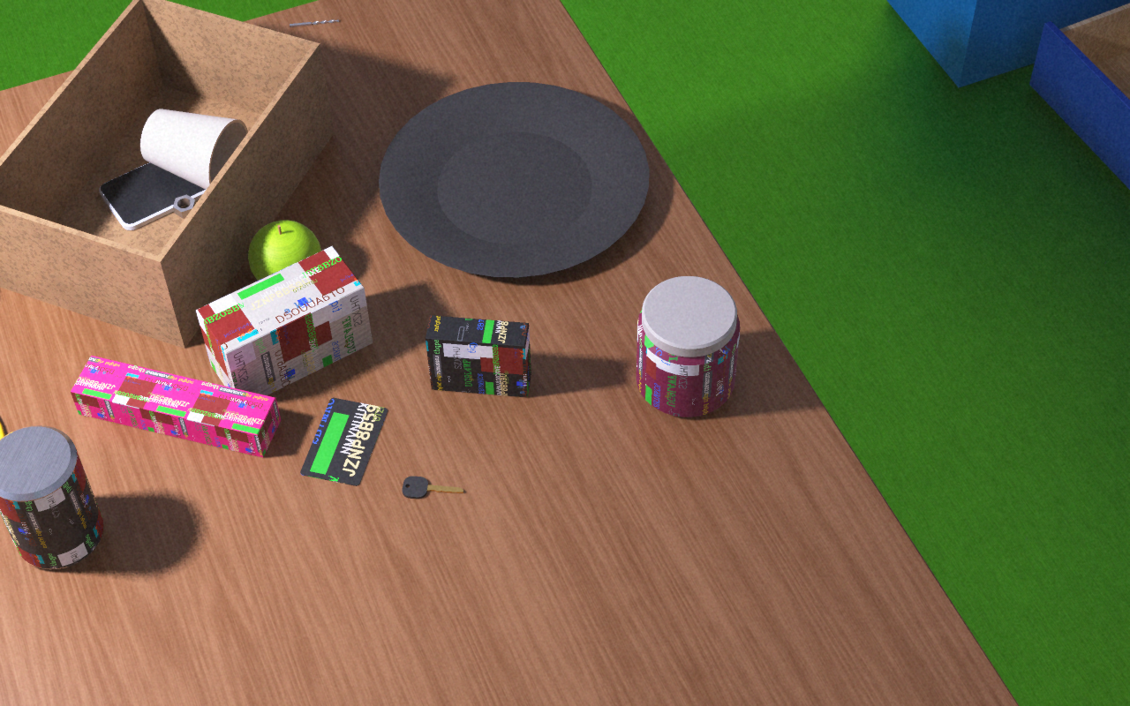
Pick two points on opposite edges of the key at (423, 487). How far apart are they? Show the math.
Physical size ≈ 4.9 cm
Edges: (403, 487), (460, 487)
Size in the image = 460 - 403 = 57 px
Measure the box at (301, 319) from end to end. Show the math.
Physical size ≈ 15.1 cm
Edges: (210, 362), (364, 290)
Size in the image = √((364 - 210)² + (362 - 290)²) = 170 px
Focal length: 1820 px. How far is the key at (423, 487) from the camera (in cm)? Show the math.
Depth = focal length × physical size / size in the image = 1820 × 4.9 / 57 = 156.5 cm
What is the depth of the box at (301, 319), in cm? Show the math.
Depth = focal length × physical size / size in the image = 1820 × 15.1 / 170 = 161.7 cm
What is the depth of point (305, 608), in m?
1.495
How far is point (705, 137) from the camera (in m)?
2.807
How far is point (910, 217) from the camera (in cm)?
269.6
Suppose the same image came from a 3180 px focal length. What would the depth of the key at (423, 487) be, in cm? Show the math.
Depth = focal length × physical size / size in the image = 3180 × 4.9 / 57 = 273.4 cm
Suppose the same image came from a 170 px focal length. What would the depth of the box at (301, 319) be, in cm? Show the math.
Depth = focal length × physical size / size in the image = 170 × 15.1 / 170 = 15.1 cm
